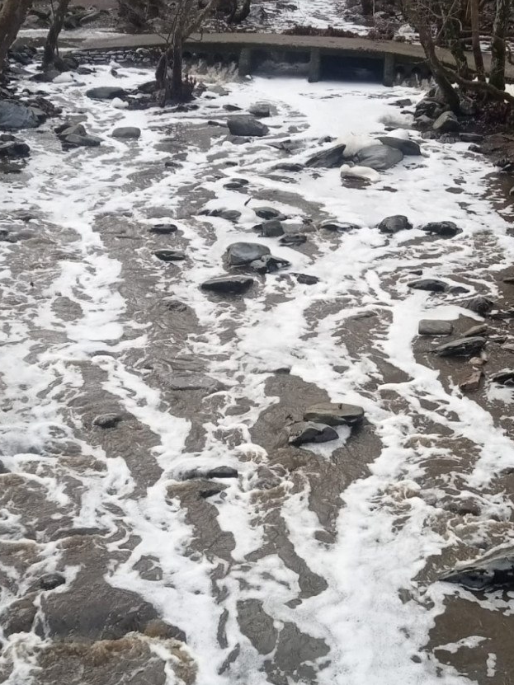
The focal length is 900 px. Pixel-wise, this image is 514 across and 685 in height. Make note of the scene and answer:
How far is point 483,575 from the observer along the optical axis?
5.04 meters

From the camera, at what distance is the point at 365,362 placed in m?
7.95

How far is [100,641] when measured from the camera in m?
4.74

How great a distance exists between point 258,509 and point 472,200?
775 cm

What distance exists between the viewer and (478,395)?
727 centimetres

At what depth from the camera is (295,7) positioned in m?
27.6

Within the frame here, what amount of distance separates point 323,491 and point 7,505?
206cm

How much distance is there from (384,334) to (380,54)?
492 inches

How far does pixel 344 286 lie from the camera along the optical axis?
31.6 feet

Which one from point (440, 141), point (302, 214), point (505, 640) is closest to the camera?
point (505, 640)

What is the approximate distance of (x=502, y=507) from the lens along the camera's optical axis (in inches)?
226

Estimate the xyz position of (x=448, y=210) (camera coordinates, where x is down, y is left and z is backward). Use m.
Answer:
(-1.74, -2.55, -11.98)

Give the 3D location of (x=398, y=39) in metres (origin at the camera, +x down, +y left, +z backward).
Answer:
(-7.05, -3.33, -21.56)

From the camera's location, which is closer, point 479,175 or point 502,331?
point 502,331

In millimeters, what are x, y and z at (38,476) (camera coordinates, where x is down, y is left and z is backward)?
(928, 1486, -6249)

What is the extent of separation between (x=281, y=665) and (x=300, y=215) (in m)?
8.00

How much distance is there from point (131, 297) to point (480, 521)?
16.0ft

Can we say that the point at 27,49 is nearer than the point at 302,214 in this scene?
No

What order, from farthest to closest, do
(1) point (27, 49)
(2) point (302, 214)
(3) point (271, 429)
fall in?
1. (1) point (27, 49)
2. (2) point (302, 214)
3. (3) point (271, 429)

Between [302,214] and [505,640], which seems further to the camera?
[302,214]

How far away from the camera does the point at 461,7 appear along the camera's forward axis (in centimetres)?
1865

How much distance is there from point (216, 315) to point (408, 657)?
4.93 metres

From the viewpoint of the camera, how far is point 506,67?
60.4 feet
